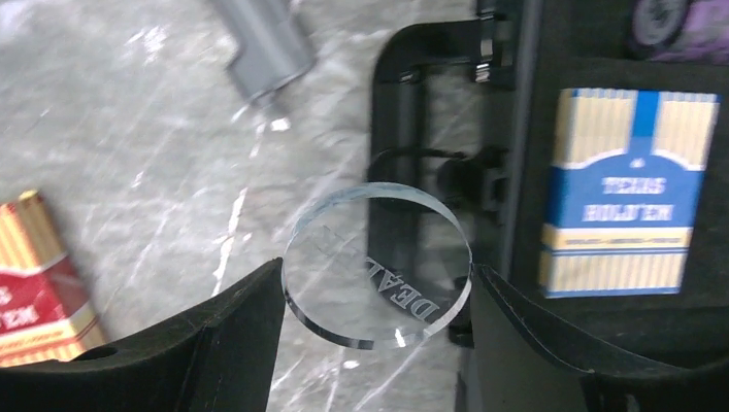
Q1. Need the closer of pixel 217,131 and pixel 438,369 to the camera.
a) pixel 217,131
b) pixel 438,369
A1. a

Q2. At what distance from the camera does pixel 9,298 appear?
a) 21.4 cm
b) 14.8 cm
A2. a

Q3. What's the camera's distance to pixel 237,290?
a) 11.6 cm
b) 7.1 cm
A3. a

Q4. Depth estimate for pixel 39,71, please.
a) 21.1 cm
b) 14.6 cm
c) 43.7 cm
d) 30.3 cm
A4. a

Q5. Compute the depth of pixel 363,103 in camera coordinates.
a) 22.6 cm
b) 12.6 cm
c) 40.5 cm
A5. a

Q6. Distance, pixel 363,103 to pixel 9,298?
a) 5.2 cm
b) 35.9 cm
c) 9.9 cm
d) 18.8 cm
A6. d

